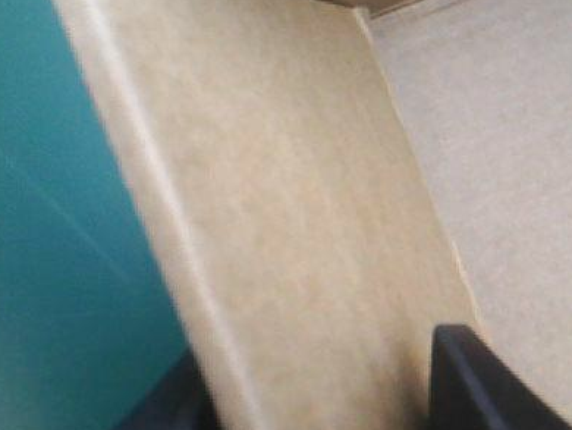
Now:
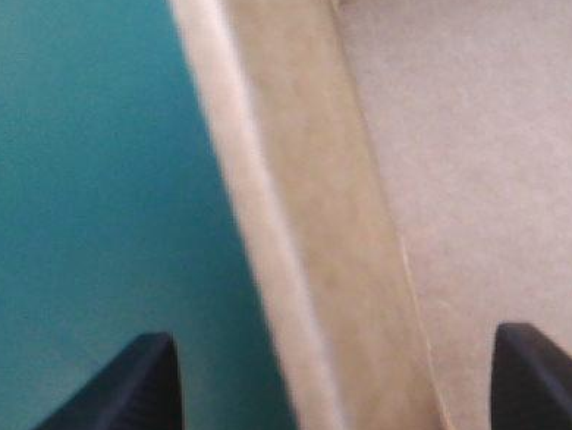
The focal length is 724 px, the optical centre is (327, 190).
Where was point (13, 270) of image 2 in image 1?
[17, 153]
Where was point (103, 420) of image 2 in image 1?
on the gripper
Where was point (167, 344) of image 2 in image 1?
on the gripper
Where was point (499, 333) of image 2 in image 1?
on the gripper
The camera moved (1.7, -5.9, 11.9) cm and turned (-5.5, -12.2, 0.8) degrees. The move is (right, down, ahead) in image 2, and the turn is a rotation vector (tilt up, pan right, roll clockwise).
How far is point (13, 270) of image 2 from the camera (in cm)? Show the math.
In image 1: (17, 153)
Lens distortion: small
Without the rotation = (17, 153) rotated by (5.5, 12.2, -0.8) degrees = (184, 90)
Disparity in y = 90 − 270 = -180 px
Pixels from centre = 90 − 190 = -100 px
Depth = (focal length × move down − pixels from centre × move ahead) ÷ disparity = (724 × (-5.9) − (-100) × 11.9) ÷ (-180) = (-4271.6 − (-1190)) ÷ (-180) = -3081.6 ÷ (-180) = 17.1 cm
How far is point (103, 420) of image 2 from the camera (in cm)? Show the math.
In image 1: it moves with the camera, so can't triangulate
Depth ≈ 8.8 cm
